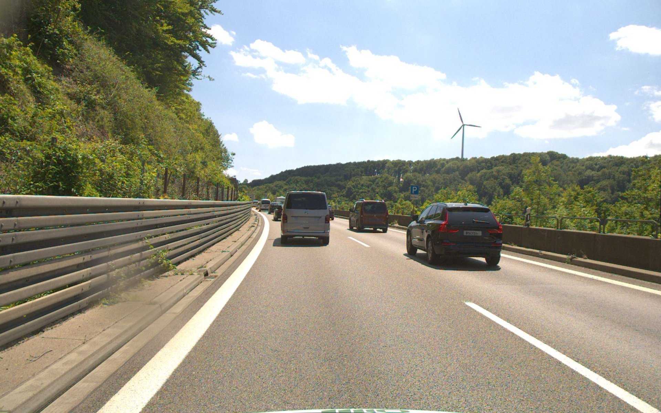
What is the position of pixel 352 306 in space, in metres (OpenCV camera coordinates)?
(0.25, 1.51, 8.55)

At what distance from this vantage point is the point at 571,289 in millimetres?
10711

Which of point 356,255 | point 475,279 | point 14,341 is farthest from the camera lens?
point 356,255

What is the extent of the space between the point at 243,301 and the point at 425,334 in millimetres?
3255

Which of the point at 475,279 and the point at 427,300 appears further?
the point at 475,279

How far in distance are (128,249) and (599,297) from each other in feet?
26.1

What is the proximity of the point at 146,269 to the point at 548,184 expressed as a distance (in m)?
25.9

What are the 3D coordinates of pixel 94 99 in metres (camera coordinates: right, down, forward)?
(-8.83, -3.59, 20.32)

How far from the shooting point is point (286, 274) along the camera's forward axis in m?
12.0

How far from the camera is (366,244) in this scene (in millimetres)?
21714

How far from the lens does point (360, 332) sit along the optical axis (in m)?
6.68

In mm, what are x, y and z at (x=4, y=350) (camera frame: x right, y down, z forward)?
(-2991, 1266, 5022)

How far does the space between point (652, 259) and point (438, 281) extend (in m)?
5.56

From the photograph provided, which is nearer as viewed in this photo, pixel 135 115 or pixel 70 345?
pixel 70 345

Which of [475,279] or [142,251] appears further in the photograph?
[475,279]

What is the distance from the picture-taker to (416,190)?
38.4 meters

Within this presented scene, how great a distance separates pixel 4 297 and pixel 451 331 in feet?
15.7

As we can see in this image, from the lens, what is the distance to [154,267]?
10059 mm

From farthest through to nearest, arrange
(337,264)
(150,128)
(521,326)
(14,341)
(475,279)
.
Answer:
1. (150,128)
2. (337,264)
3. (475,279)
4. (521,326)
5. (14,341)

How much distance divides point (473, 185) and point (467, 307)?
148ft

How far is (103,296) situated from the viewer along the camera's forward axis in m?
7.47

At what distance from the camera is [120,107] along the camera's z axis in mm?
22270

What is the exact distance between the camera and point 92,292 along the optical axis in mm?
7215
